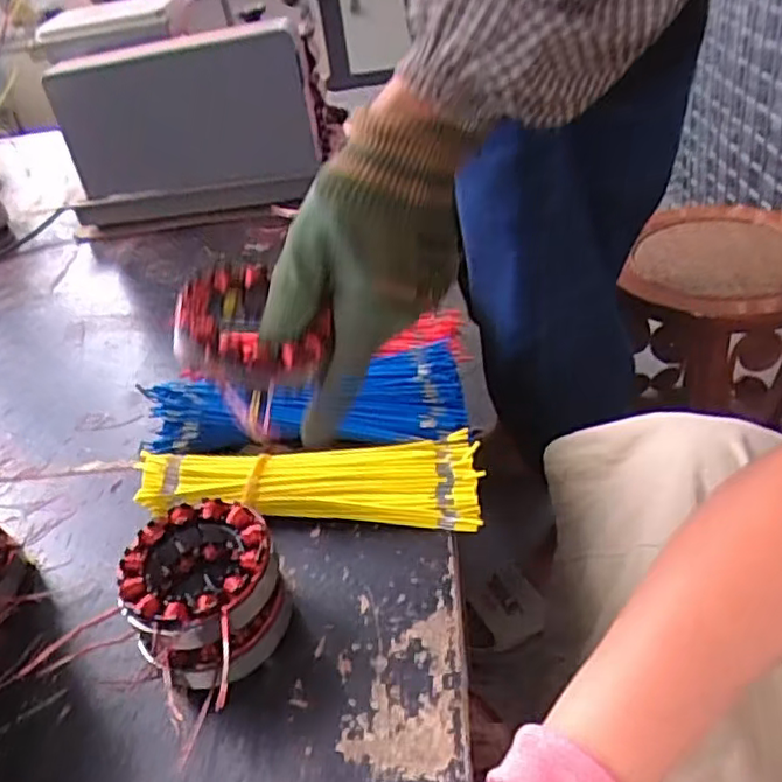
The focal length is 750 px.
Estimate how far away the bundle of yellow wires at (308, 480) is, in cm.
52.7
